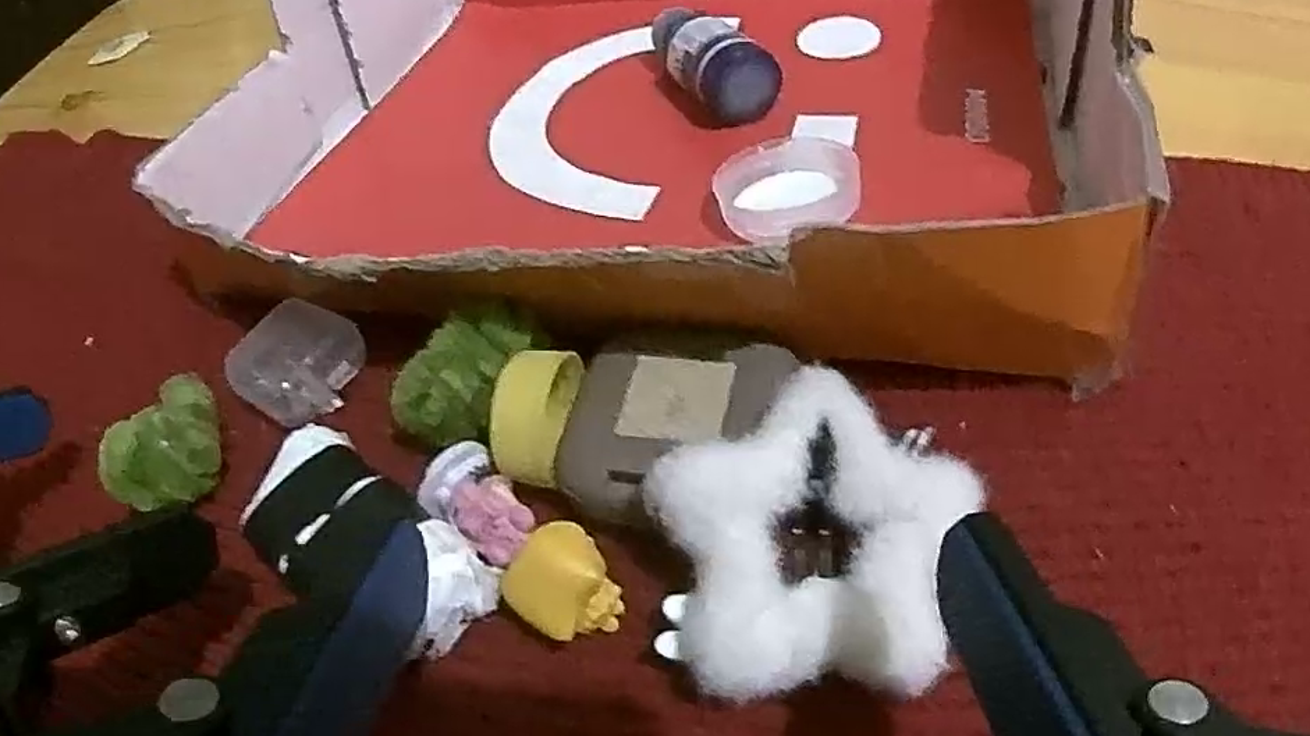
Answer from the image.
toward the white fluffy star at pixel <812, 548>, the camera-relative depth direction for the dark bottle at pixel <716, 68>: closer
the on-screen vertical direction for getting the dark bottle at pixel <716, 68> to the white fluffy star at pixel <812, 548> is down
